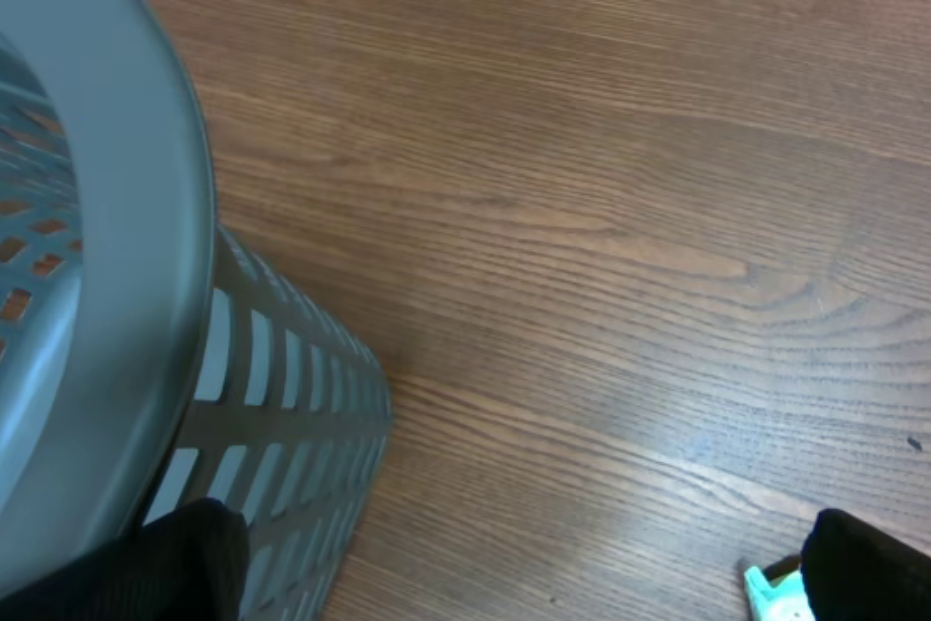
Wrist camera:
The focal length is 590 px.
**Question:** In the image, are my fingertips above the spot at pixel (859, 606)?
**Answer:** Yes.

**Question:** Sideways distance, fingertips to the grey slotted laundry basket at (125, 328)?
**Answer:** 5.6 cm to the left, approximately.

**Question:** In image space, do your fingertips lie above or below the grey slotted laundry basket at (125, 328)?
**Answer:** In the picture, the fingertips are below the grey slotted laundry basket at (125, 328).

